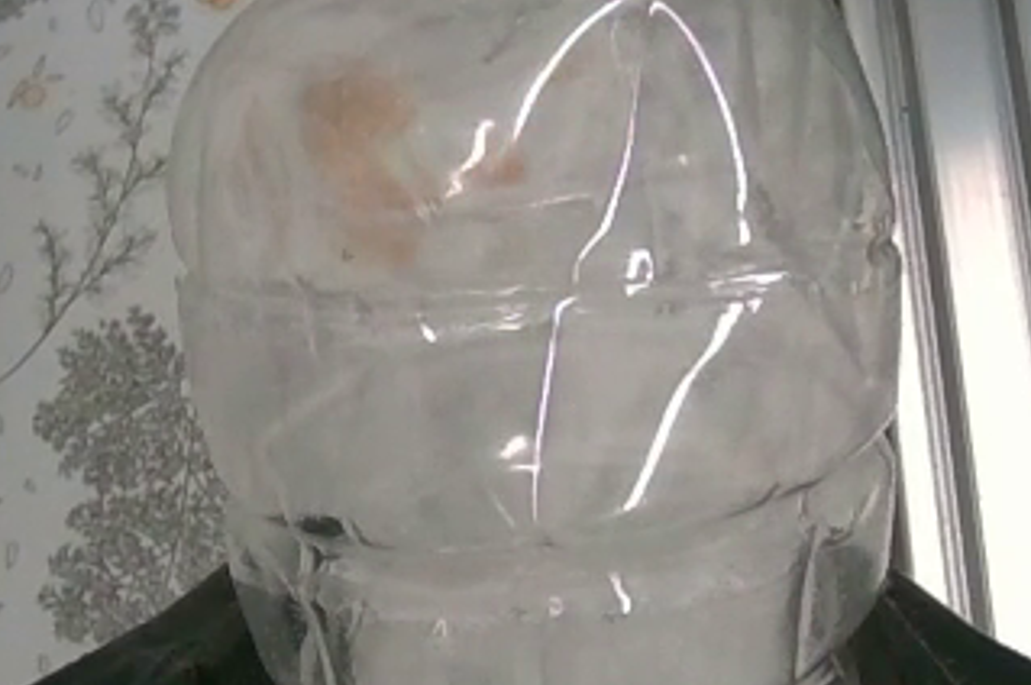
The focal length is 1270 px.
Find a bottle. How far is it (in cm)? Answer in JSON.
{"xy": [528, 182], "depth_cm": 8.7}
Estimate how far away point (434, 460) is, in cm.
8.9
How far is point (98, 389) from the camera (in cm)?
36.0
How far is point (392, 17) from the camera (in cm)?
9.1
